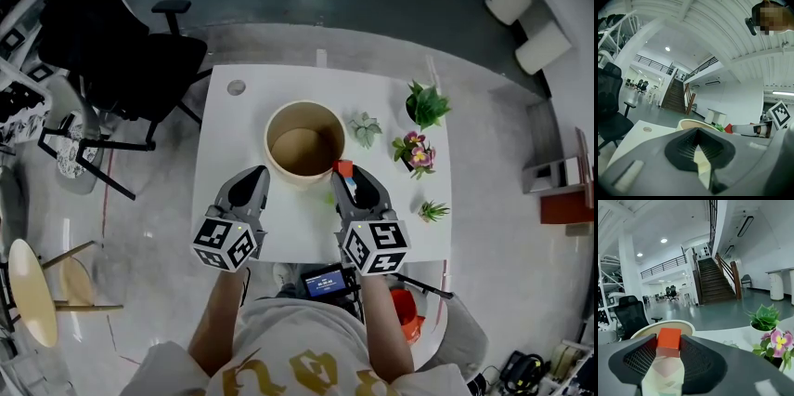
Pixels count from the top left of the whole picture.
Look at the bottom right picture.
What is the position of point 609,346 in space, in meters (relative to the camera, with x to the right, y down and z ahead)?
(-0.071, 0.046, 0.036)

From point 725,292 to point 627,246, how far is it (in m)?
3.31

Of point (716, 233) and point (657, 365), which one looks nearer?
point (657, 365)

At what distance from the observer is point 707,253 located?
5.61 metres

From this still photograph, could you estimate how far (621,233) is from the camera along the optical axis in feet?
2.96

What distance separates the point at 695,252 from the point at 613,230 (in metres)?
5.51

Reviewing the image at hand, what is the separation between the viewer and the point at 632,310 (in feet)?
3.37

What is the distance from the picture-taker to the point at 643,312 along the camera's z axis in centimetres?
114.5

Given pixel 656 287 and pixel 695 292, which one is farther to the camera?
pixel 656 287

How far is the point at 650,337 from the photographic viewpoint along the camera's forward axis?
0.09 meters

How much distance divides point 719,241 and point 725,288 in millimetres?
1855

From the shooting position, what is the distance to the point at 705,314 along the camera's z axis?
2.13 metres

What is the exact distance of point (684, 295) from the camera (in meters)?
3.19

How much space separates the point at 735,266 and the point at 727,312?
4.866 ft

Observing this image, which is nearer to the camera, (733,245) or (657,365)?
(657,365)

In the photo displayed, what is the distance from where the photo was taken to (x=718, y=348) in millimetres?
69

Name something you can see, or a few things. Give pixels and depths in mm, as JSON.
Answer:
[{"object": "small red cube block", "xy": [668, 338], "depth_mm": 102}]

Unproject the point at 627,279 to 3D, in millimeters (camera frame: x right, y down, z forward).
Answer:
(-1211, -334, 1063)
